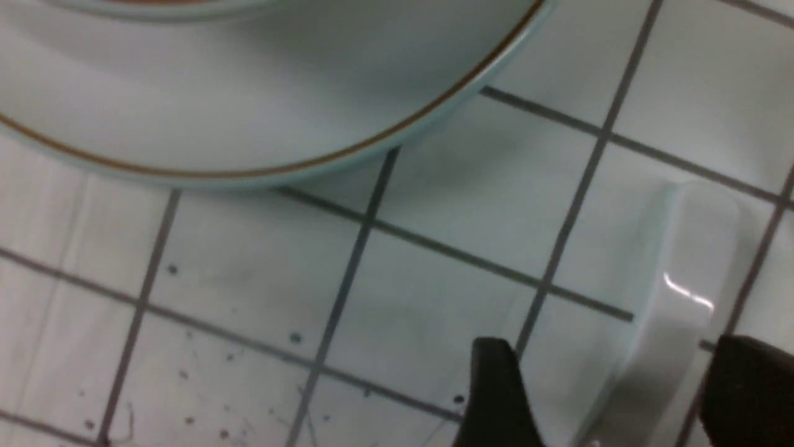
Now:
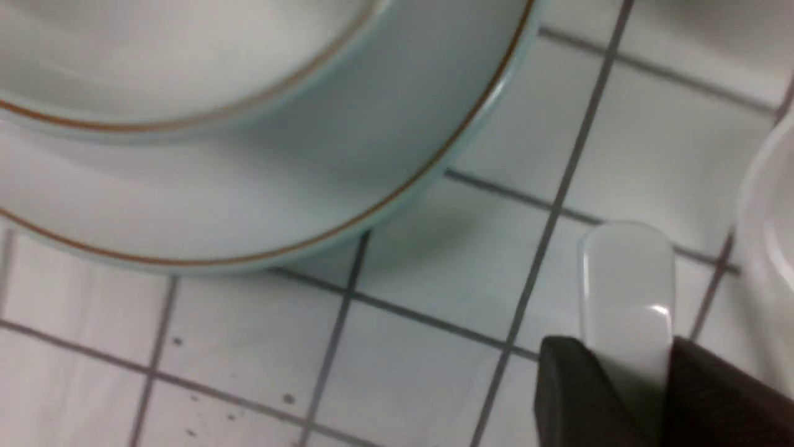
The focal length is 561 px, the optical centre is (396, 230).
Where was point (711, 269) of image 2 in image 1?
[771, 206]
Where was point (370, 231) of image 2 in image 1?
[397, 149]
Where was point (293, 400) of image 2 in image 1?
[300, 339]
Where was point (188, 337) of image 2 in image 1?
[184, 265]
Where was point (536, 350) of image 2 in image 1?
[573, 292]
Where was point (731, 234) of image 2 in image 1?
[792, 170]
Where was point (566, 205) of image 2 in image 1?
[615, 131]
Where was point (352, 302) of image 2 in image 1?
[372, 231]
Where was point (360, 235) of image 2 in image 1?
[386, 153]
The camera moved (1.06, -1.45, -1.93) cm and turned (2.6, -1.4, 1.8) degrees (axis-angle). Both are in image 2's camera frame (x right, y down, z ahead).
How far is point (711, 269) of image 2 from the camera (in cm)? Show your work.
In image 1: (771, 206)
Lens distortion: small
Corrected for the turn = (771, 206) rotated by (-2.6, 1.4, -1.8) degrees = (790, 219)
Disparity in x = 790 − 711 = 79 px
Pixels from centre = 790 − 396 = 394 px
Depth = (focal length × move right − pixels from centre × move ahead) / disparity = (561 × 1.06 − 394 × (-1.93)) / 79 = (594.66 − (-760.42)) / 79 = 1355.08 / 79 = 17.2 cm
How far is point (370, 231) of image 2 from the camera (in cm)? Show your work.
In image 1: (397, 149)
Lens distortion: small
Corrected for the turn = (397, 149) rotated by (-2.6, 1.4, -1.8) degrees = (409, 175)
Disparity in y = 175 − 231 = -56 px
Pixels from centre = 175 − 230 = -55 px
Depth = (focal length × move down − pixels from centre × move ahead) / disparity = (561 × (-1.45) − (-55) × (-1.93)) / (-56) = (-813.45 − 106.15) / (-56) = -919.6 / (-56) = 16.4 cm
